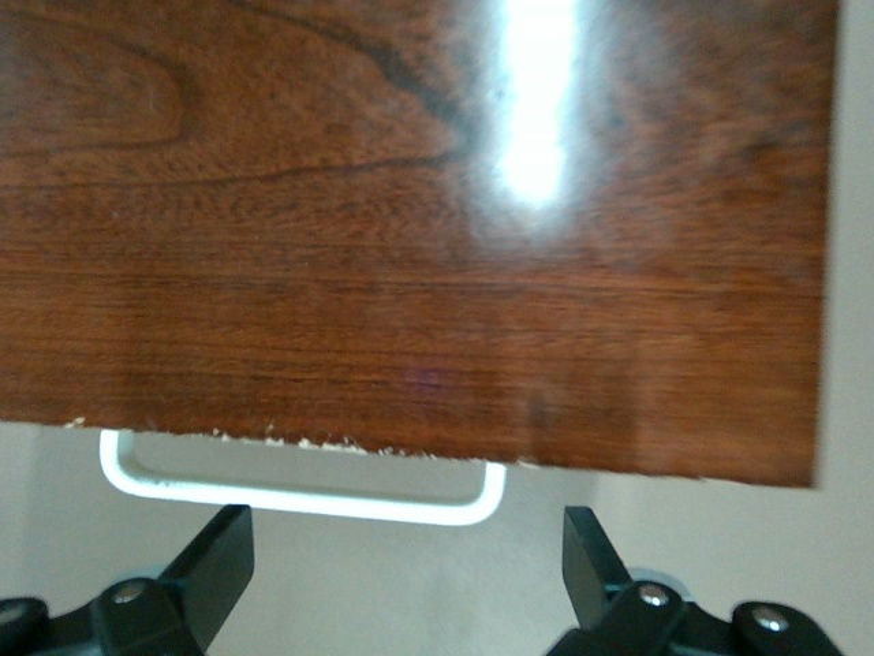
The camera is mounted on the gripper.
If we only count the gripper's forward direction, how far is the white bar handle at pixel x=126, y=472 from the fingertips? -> 5.2 cm
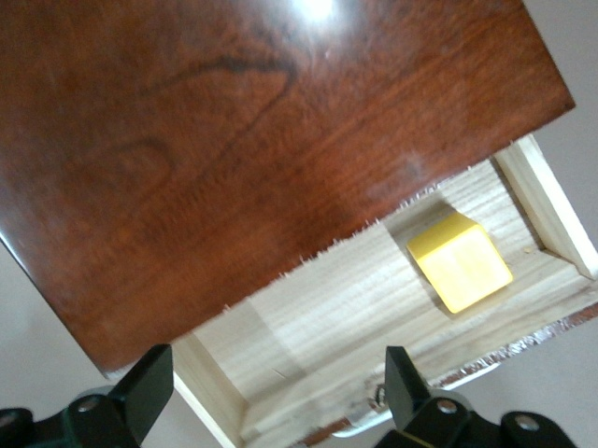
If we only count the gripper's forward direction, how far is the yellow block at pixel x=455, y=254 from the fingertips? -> 8.9 cm
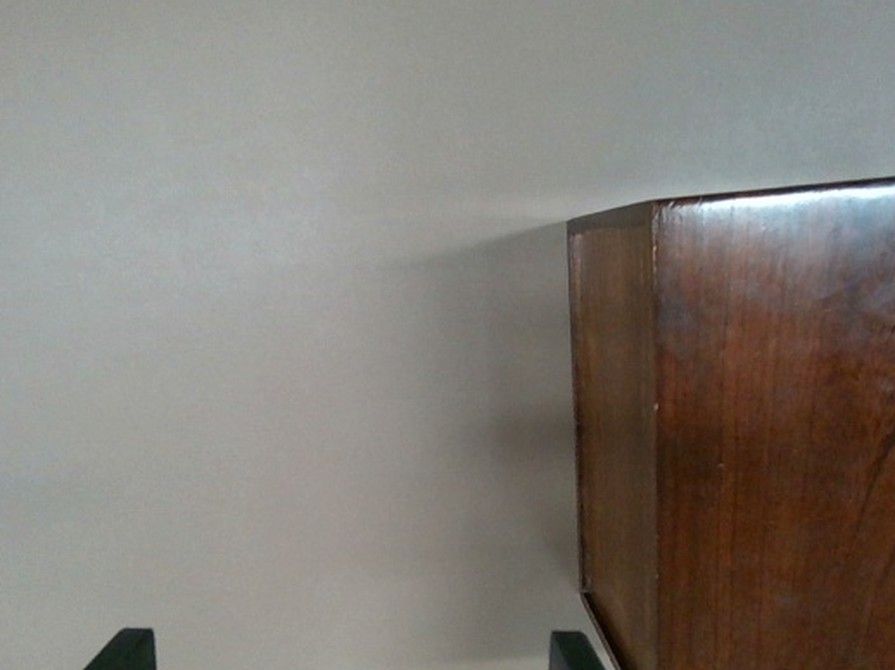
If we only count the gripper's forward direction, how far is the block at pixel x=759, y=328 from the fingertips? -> 21.4 cm
